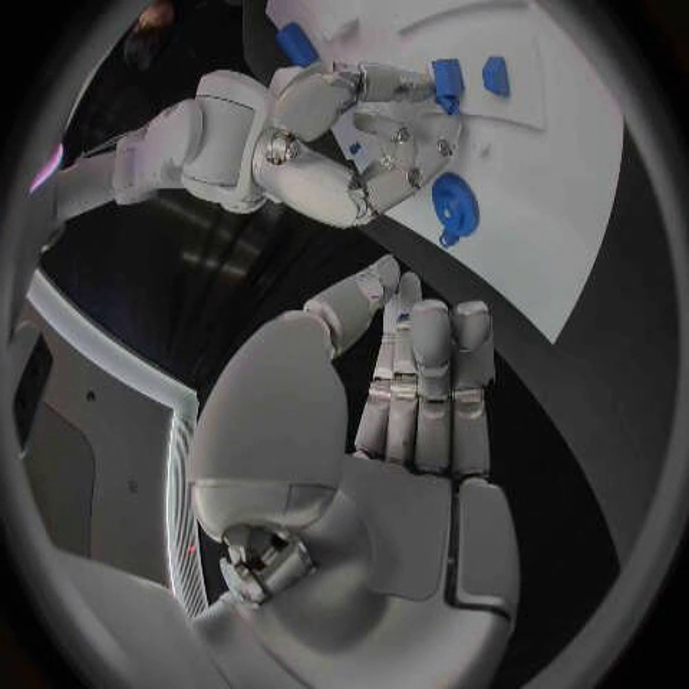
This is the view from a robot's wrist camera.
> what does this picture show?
a fisheye view of two light grey robot hands near a white surface with several blue parts on it, with one hand reaching over the parts.
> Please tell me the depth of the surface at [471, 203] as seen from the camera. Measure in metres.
~0.15 m
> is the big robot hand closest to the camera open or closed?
open, with fingers extended
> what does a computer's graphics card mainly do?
it handles drawing images and video so they can be shown on a screen.
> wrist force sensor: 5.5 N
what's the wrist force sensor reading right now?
5.5 N
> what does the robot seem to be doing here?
picking up or handling small parts
